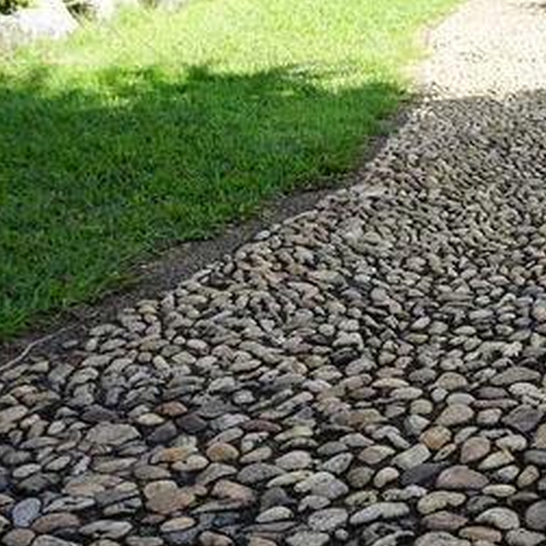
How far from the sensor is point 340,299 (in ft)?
12.0

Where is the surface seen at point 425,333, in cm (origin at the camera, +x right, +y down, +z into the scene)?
(49, 19, 339)

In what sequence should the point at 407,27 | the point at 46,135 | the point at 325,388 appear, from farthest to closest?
the point at 407,27, the point at 46,135, the point at 325,388

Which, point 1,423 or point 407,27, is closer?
point 1,423

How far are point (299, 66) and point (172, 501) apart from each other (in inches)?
175

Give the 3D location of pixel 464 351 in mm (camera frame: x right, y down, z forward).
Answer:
(593, 242, 3249)

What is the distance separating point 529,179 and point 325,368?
1966 millimetres

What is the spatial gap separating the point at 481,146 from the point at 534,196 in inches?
31.8

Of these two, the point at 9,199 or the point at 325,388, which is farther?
the point at 9,199

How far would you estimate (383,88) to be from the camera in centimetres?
633

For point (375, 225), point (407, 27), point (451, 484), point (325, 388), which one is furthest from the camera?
point (407, 27)

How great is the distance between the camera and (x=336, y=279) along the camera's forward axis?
3.81 m

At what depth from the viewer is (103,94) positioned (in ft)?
19.1

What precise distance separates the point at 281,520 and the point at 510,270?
1589mm

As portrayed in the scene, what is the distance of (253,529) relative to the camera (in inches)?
100

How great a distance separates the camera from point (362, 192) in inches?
183

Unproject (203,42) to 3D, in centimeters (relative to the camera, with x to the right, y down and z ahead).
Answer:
(-48, -158, 715)

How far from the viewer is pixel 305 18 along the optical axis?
8.11 m

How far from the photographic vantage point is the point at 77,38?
696 centimetres

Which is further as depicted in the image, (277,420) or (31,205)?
(31,205)

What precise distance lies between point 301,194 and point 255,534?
237 centimetres

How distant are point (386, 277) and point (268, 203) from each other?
0.92 meters

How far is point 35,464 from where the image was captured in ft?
9.45
